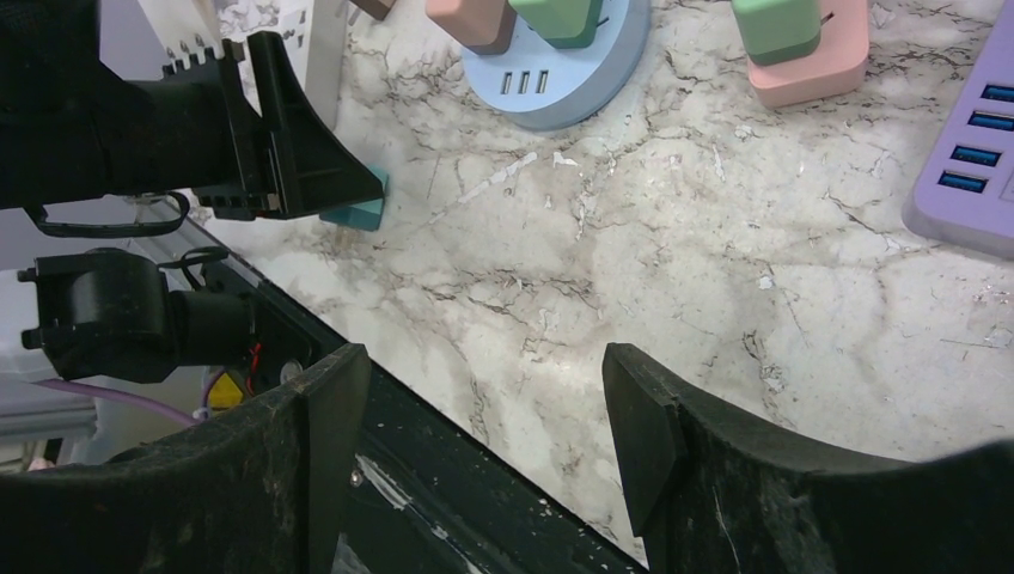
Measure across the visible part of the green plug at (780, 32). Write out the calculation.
Real size ≈ 3.0 cm
Opposite edges: (740, 32), (819, 32)
Size in pixels = 819 - 740 = 79 px
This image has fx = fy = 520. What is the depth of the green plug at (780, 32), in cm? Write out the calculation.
Depth = focal length · real size / size in pixels = 520 · 3.0 / 79 = 19.7 cm
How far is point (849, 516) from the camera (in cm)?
5.0
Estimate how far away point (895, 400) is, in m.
0.207
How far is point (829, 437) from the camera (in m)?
0.218
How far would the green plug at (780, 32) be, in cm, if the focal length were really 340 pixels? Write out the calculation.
Depth = focal length · real size / size in pixels = 340 · 3.0 / 79 = 12.9 cm
